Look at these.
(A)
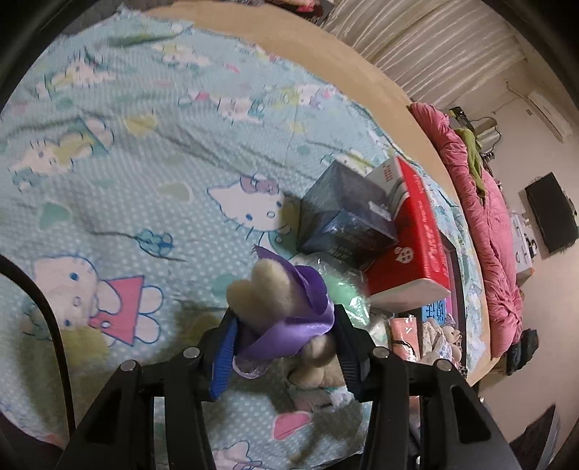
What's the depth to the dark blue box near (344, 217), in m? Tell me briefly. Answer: 0.176 m.
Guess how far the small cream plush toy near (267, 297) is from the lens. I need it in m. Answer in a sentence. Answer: The camera is 0.099 m from the small cream plush toy near (267, 297).
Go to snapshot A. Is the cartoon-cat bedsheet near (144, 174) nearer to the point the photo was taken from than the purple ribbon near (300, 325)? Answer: No
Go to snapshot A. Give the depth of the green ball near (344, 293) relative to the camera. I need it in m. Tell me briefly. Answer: Roughly 0.174 m.
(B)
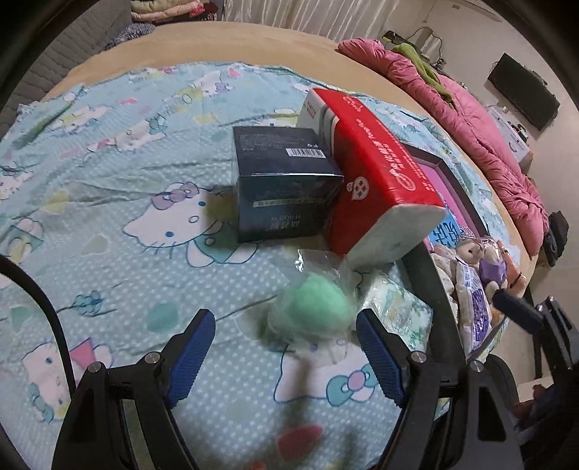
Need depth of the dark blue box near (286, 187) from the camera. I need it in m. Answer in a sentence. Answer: It's 0.146 m away.
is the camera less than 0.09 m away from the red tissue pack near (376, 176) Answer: No
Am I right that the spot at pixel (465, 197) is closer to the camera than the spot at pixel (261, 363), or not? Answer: No
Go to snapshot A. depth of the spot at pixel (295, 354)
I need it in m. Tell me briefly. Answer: 0.101 m, roughly.
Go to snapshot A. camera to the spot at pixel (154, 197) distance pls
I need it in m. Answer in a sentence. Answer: I'd estimate 0.150 m.
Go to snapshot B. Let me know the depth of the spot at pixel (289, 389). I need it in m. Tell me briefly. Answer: Roughly 0.133 m.
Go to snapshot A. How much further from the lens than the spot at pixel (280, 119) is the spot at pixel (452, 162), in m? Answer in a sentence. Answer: That's about 0.482 m.
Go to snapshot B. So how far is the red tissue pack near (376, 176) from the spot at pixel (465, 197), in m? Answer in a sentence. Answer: They're about 0.315 m apart.
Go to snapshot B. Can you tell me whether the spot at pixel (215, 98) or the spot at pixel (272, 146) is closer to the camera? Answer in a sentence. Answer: It's the spot at pixel (272, 146).
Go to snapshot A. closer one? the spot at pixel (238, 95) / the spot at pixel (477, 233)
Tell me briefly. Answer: The spot at pixel (238, 95), it seems.
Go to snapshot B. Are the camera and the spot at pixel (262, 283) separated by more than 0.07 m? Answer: Yes
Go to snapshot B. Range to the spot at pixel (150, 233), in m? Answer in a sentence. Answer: The spot at pixel (150, 233) sits about 0.156 m away.
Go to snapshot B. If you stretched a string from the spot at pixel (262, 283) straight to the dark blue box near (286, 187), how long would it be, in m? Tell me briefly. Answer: Looks like 0.072 m.
